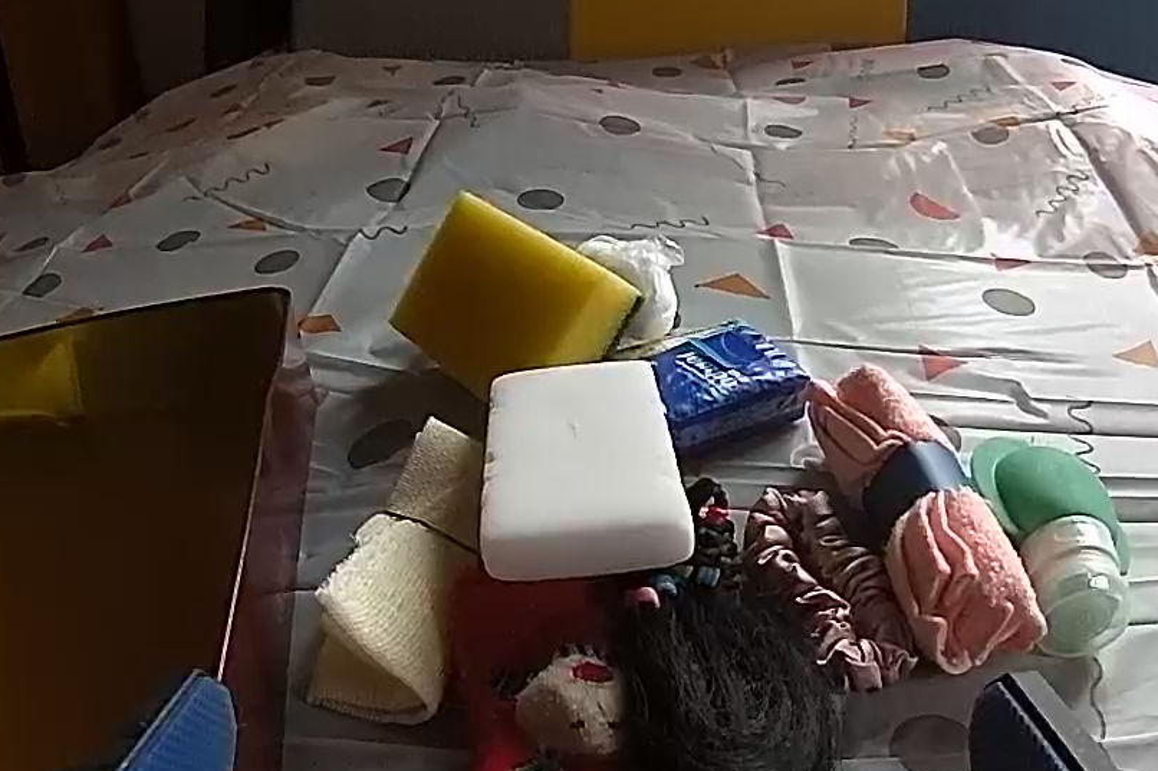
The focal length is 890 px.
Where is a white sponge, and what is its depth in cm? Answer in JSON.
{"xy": [582, 473], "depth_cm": 25.4}
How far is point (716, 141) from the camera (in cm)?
64.5
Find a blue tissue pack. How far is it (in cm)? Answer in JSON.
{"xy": [730, 386], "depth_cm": 33.7}
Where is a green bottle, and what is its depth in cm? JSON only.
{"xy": [1068, 534], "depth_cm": 26.2}
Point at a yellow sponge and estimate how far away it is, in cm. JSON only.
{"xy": [515, 279], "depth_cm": 34.6}
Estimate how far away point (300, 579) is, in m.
0.29
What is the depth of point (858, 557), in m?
0.28
